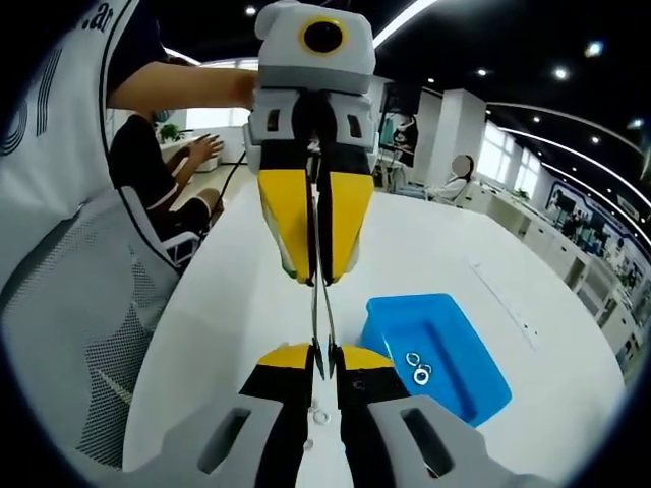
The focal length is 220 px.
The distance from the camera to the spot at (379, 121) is 1678 mm.
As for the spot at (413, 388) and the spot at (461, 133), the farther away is the spot at (461, 133).
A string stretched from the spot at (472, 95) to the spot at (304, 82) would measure 4603 mm.
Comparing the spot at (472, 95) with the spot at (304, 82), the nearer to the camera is the spot at (304, 82).
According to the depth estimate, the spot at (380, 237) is 478 mm from the camera.
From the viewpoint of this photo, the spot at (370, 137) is 109 mm away.
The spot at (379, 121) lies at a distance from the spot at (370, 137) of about 1970 mm.
